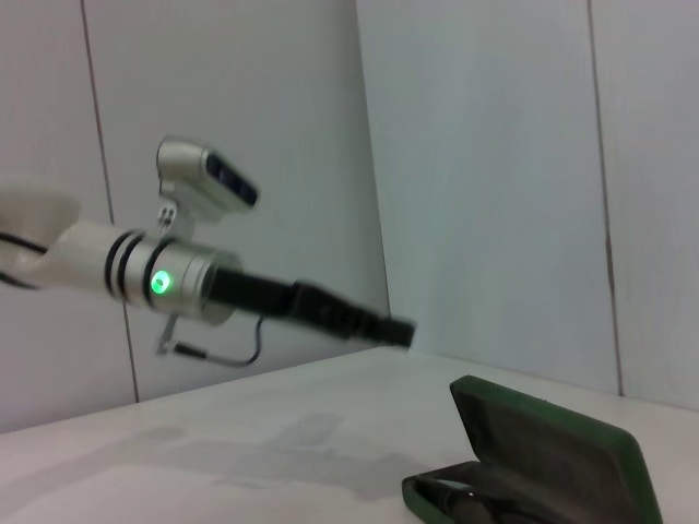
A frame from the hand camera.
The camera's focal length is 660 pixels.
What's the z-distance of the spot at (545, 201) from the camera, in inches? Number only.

25.8

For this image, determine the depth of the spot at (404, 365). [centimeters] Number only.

84.2

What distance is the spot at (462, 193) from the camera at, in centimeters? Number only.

76.6

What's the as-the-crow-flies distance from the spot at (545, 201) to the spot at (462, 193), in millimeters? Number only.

129

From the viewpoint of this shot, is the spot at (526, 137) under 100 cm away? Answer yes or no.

yes

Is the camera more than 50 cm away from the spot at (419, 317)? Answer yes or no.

yes

